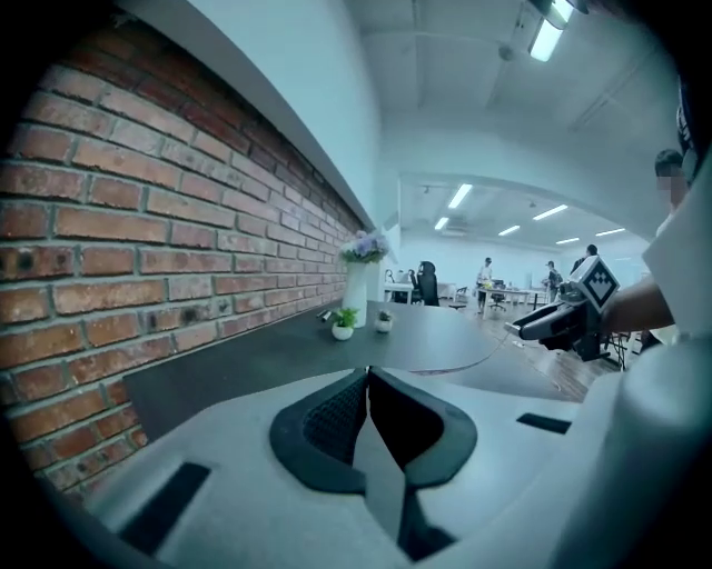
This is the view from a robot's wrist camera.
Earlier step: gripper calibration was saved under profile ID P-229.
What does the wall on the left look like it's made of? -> It looks like red-orange brick with grey mortar.
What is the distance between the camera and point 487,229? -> The depth of point 487,229 is 4363 mm.
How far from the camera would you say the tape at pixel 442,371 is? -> In this image, the depth of the tape at pixel 442,371 is roughly 324 mm.
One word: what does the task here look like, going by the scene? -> Tidying
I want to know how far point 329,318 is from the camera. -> Measured from the camera, point 329,318 is 677 mm away.
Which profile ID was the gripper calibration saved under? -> The gripper calibration was saved under profile ID P-229.
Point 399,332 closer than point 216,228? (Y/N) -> N.
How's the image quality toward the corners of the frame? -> The corners are blacked out by heavy fisheye vignetting.
